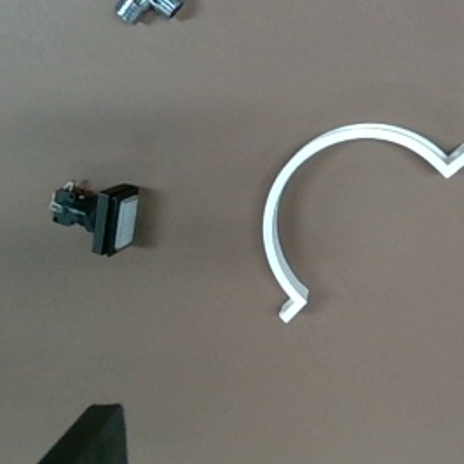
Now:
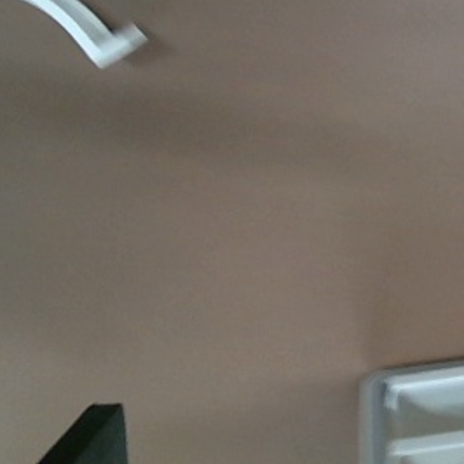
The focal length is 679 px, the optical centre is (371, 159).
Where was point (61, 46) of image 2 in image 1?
[407, 172]
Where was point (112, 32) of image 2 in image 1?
[448, 152]
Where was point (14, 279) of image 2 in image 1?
[383, 369]
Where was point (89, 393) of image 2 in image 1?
[450, 458]
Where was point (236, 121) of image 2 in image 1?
out of view
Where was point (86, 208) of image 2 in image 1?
[435, 297]
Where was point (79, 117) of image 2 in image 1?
[424, 225]
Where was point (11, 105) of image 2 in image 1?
[372, 226]
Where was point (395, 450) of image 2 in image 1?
out of view
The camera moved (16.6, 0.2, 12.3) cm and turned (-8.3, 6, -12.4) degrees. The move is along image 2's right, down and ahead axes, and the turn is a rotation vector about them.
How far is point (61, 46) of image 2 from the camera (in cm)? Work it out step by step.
Match in image 1: (407, 172)
Lens distortion: small
Corrected for the turn = (407, 172) rotated by (8.3, -6, 12.4) degrees = (343, 74)
Parallax in x = 343 − 61 = 282 px
Pixels from centre = 343 − 371 = -28 px
Depth = (focal length × move right − pixels from centre × move ahead) / parallax = (679 × 16.6 − (-28) × 12.3) / 282 = (11271.4 − (-344.4)) / 282 = 11615.8 / 282 = 41.2 cm
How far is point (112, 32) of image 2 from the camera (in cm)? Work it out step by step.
Match in image 1: (448, 152)
Lens distortion: small
Corrected for the turn = (448, 152) rotated by (8.3, -6, 12.4) degrees = (388, 63)
Parallax in x = 388 − 112 = 276 px
Pixels from centre = 388 − 371 = 17 px
Depth = (focal length × move right − pixels from centre × move ahead) / parallax = (679 × 16.6 − 17 × 12.3) / 276 = (11271.4 − 209.1) / 276 = 11062.3 / 276 = 40.1 cm
